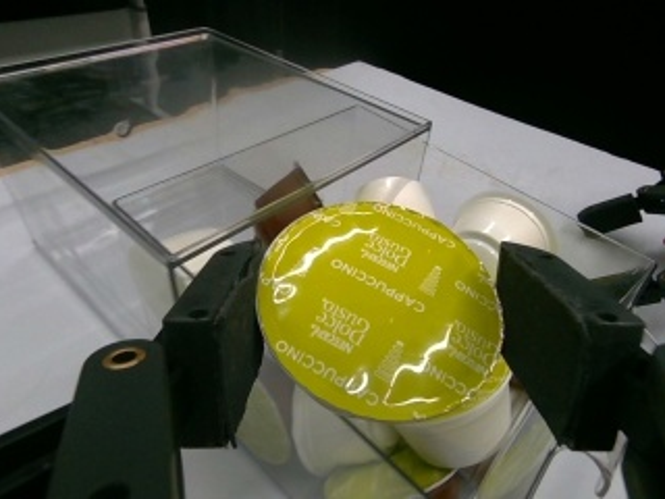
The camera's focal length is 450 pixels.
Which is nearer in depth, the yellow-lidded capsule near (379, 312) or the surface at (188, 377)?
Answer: the surface at (188, 377)
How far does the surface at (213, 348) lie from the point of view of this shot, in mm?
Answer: 72 mm
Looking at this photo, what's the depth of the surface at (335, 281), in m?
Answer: 0.097 m
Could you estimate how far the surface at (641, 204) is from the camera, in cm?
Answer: 39.0 cm
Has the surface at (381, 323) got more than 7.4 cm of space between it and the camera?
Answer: yep
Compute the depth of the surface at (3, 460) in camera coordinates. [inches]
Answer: 2.4 in
